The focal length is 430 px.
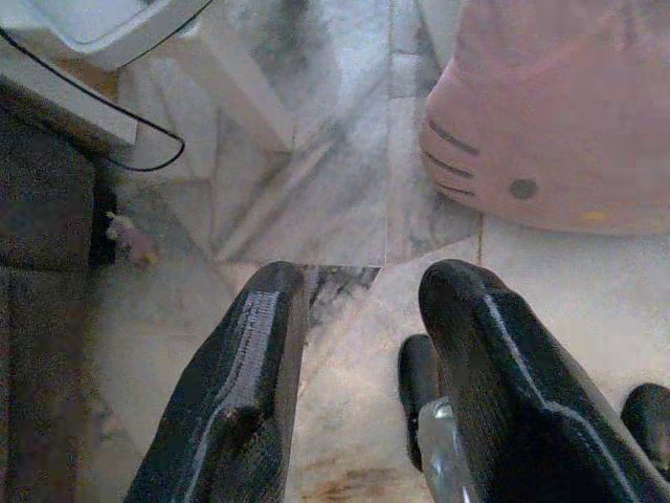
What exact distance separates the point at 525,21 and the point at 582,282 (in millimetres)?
407

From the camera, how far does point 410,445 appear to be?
0.619 meters

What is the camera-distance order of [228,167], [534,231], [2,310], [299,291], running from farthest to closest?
[228,167], [534,231], [2,310], [299,291]

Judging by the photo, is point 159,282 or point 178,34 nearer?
point 178,34

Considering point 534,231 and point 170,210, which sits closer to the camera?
point 534,231

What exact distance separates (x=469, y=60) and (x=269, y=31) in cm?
46.6

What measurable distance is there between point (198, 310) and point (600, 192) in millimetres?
599

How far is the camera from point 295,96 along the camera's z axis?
718mm

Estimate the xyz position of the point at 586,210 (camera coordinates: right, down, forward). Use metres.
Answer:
(0.291, -0.048, 0.499)

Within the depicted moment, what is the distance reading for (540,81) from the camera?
0.374 m

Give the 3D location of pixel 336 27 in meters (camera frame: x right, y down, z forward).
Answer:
(-0.004, -0.378, 0.720)

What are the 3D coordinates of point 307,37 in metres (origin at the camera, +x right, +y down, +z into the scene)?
(-0.054, -0.366, 0.727)

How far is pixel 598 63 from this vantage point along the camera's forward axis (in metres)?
0.351

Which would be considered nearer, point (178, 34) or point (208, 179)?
point (178, 34)

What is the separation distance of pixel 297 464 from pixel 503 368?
66.4 centimetres

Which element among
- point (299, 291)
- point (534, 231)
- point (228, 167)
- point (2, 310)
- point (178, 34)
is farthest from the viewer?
point (228, 167)

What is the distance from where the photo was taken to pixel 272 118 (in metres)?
0.593

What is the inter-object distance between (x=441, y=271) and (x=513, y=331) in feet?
0.096

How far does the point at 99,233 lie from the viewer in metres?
0.711

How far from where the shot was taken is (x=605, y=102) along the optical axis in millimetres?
371

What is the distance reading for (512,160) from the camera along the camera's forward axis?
46.3 centimetres

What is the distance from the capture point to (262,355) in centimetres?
6.2

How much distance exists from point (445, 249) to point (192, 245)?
420 millimetres
